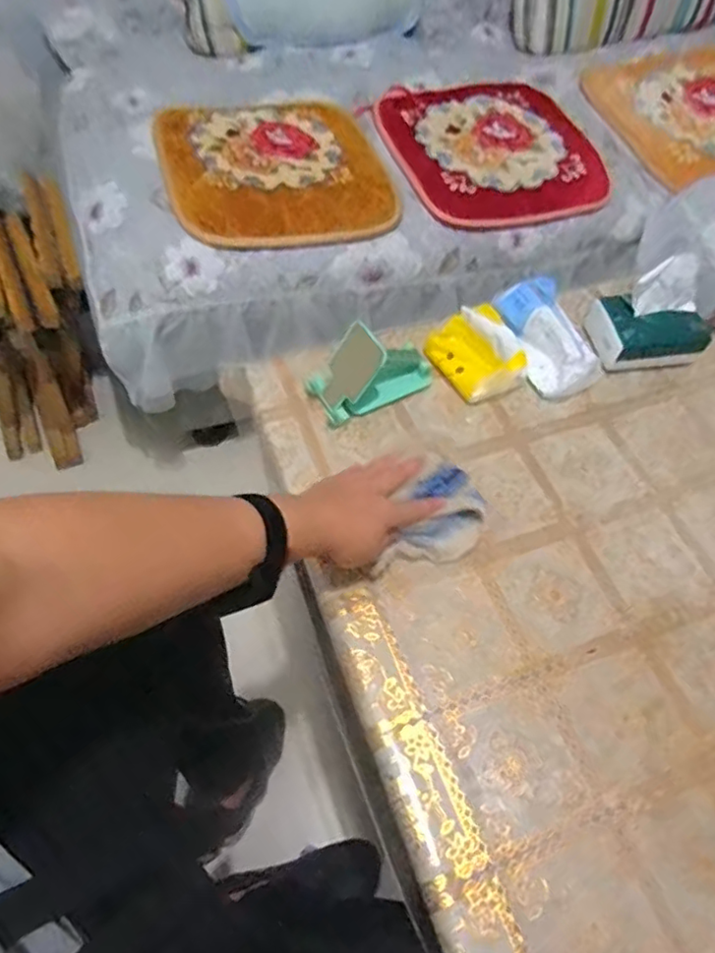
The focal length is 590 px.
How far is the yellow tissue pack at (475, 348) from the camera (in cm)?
68.8
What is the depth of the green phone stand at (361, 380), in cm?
65.5
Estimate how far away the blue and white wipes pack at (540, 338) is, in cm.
70.1
